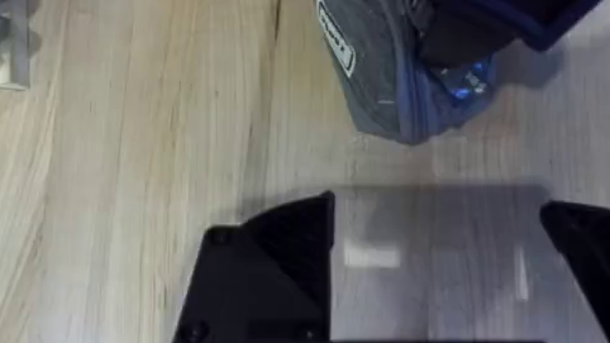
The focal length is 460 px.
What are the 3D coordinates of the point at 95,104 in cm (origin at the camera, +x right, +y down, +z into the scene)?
(-12.7, -4.1, 29.2)

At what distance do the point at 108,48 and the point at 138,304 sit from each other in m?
0.16

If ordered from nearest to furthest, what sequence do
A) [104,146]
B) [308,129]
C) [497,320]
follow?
1. [497,320]
2. [308,129]
3. [104,146]

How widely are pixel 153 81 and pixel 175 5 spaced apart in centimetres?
5.0

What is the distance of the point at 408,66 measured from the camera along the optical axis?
197 millimetres

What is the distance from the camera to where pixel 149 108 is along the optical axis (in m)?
0.28

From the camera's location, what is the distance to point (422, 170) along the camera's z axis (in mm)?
247

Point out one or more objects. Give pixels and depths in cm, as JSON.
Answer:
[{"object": "pale rack", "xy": [4, 25], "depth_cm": 29.5}, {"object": "bag", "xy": [384, 65], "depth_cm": 20.7}]

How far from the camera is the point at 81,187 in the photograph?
0.28 meters

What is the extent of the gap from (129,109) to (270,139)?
0.296 ft

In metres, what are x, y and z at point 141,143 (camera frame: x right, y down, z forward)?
(-0.097, -0.016, 0.282)

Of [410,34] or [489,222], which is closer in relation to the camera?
[410,34]

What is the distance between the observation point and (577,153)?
0.23 meters

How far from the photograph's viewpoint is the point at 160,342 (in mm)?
259

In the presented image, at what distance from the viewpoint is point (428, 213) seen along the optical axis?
0.24m

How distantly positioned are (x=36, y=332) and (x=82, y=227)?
6.5 cm

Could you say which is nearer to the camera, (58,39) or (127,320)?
(127,320)

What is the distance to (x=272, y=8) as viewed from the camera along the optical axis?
0.28 metres
